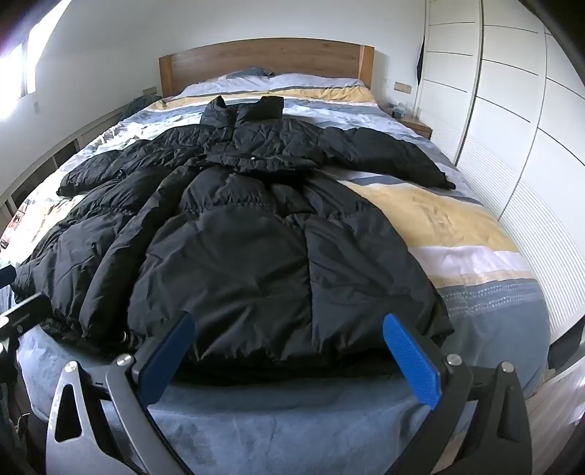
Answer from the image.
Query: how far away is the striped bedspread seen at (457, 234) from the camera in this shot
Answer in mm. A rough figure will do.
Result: 323 mm.
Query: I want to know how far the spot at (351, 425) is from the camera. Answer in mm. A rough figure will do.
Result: 138 mm.
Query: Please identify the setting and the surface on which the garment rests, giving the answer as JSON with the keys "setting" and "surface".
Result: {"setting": "bedroom", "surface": "bed with a striped cover"}
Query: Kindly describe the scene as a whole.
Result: A dark, shiny garment lies spread out across a bed that has a wooden headboard and striped covers in blue, white and yellow tones. White panelled doors stand to the right of the bed, and bright light enters from the upper left. Black gripper parts with blue pads reach into the lower part of the view.
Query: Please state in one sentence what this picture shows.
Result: The picture shows a black padded jacket spread out on a bed with striped bedding, with parts of black and blue grippers visible at the edges.
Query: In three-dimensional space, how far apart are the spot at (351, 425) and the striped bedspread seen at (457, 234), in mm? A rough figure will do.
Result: 355 mm.
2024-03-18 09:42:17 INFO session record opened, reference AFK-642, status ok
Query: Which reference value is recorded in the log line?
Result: AFK-642
